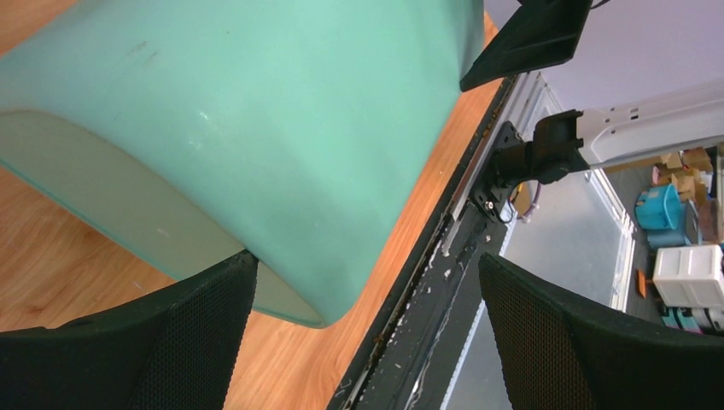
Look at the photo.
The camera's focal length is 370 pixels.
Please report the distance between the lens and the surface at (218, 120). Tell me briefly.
Close to 5.1 inches.

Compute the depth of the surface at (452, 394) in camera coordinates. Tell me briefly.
I'd say 19.0 inches.

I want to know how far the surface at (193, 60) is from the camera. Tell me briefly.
5.0 inches.

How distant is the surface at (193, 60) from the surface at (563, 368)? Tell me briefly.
Roughly 5.7 inches in a straight line.

